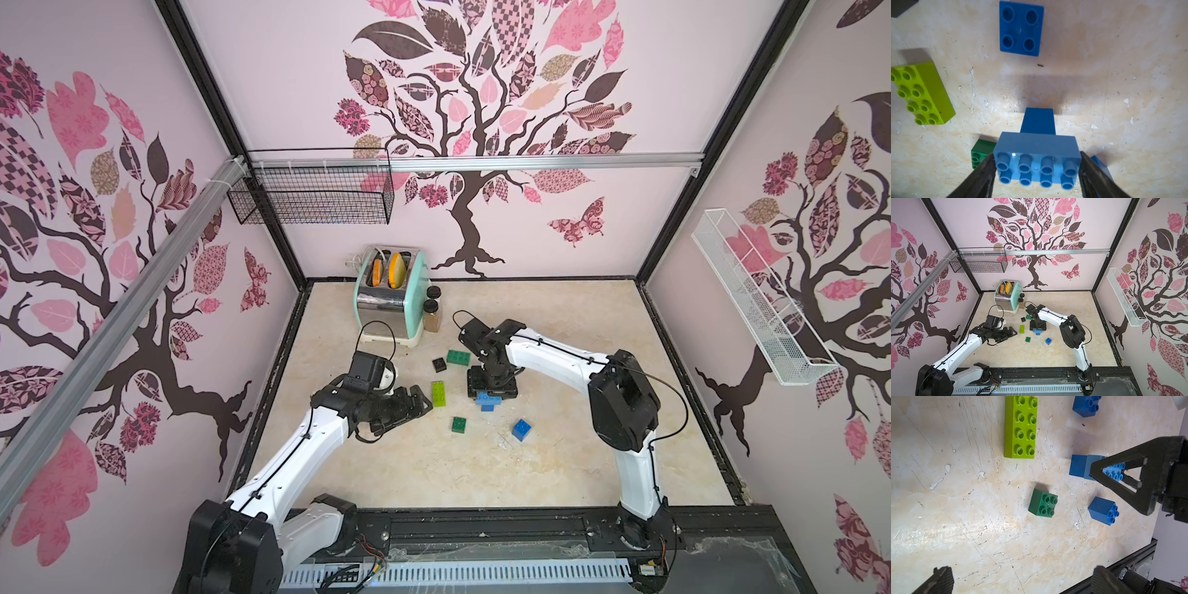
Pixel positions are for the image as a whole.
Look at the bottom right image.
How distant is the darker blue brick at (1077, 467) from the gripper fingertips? 19.1 centimetres
